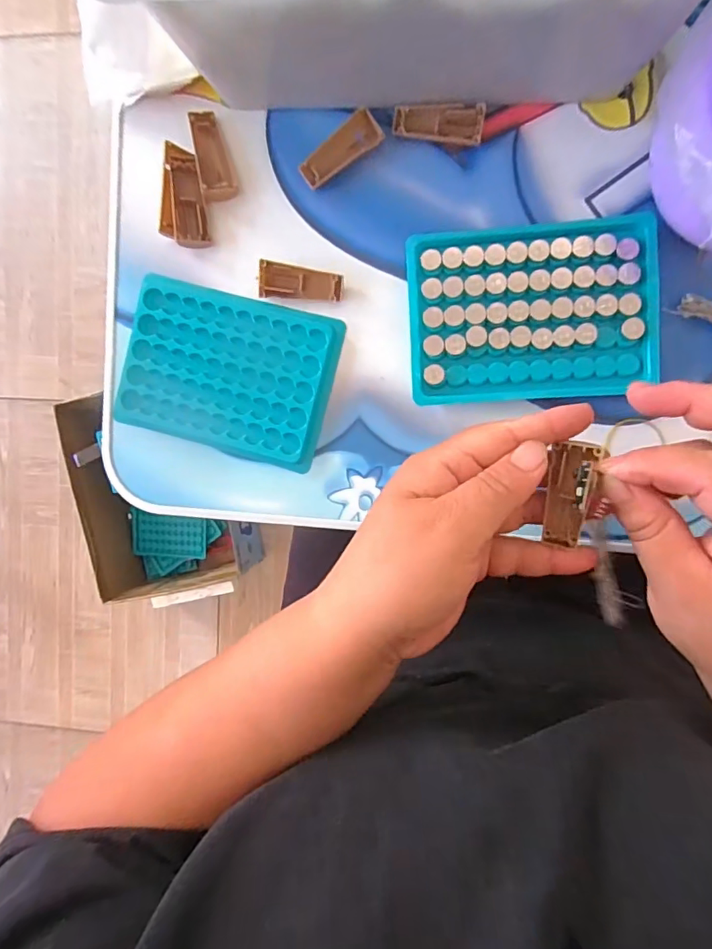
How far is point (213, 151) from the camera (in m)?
0.293
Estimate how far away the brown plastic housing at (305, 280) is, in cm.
29.6
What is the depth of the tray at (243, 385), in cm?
30.6
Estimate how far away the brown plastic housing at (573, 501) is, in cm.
23.3
